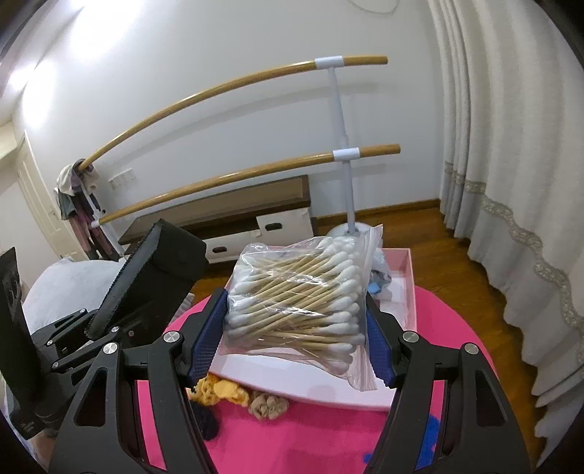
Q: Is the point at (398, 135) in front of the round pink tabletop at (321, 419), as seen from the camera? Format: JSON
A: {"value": false}
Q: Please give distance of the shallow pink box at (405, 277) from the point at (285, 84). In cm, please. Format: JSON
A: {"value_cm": 118.3}
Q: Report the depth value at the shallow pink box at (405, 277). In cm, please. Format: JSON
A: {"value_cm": 32.1}
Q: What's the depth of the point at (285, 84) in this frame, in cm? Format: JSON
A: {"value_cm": 105.3}
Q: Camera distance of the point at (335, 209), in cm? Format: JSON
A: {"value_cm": 155.1}
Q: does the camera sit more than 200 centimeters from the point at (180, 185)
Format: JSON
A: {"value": false}
